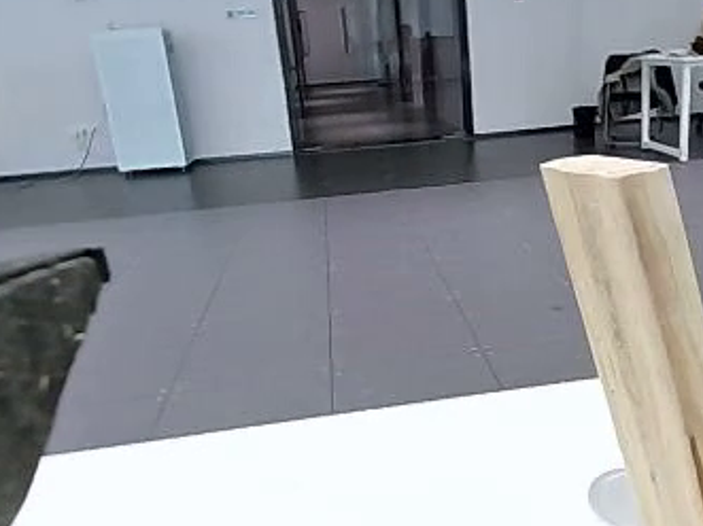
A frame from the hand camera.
The depth of the spot at pixel (689, 346) is 17 cm.
Out of the spot at pixel (336, 505) and the spot at pixel (39, 380), closest to the camera is the spot at pixel (39, 380).
Looking at the spot at pixel (670, 357) and the spot at pixel (166, 474), the camera sits closer to the spot at pixel (670, 357).
Between the spot at pixel (670, 200) and the spot at pixel (270, 507), the one that comes first in depth is the spot at pixel (670, 200).
The segment joining the spot at pixel (670, 357) and the spot at pixel (270, 507) has a length of 30 cm.
The segment joining the spot at pixel (39, 380) and the spot at pixel (670, 200) has a length of 15 cm.
